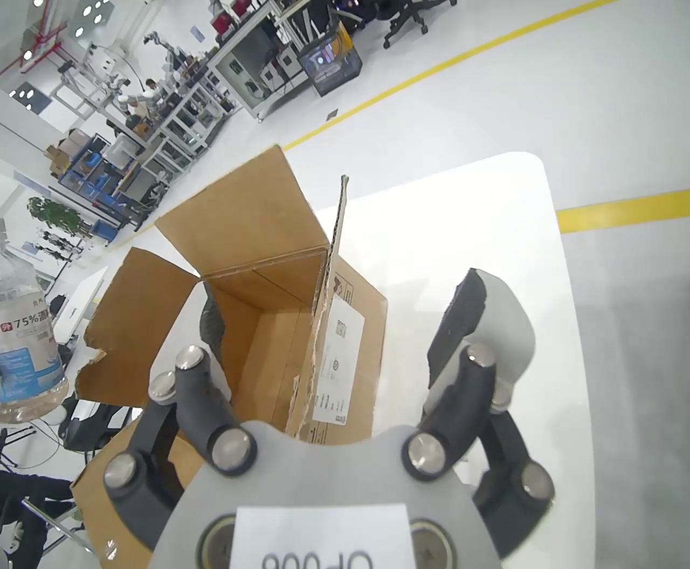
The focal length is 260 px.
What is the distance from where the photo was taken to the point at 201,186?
3.611m

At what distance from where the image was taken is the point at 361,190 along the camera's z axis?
1.579m

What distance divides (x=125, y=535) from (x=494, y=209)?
0.558 meters

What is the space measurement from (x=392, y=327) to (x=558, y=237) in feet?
0.796

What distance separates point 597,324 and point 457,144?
1.050 metres

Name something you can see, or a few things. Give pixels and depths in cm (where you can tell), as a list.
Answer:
- clear plastic bottle (27, 345)
- open cardboard box (286, 323): 50.8 cm

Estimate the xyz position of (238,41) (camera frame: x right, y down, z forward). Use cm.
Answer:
(-105.7, -262.1, 269.7)

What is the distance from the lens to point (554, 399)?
9.35 inches

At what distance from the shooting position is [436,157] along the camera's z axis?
1.355 meters

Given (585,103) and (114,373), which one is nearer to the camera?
(114,373)

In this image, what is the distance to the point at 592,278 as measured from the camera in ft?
2.394

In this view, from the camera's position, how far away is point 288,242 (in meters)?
0.328

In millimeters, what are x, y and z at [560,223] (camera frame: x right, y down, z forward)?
(795, -188, 855)

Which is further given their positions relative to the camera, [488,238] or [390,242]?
[390,242]

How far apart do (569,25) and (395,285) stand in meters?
2.044

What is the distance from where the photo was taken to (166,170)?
4.919m

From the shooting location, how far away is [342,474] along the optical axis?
0.161 feet

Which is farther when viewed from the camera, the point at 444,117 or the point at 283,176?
the point at 444,117
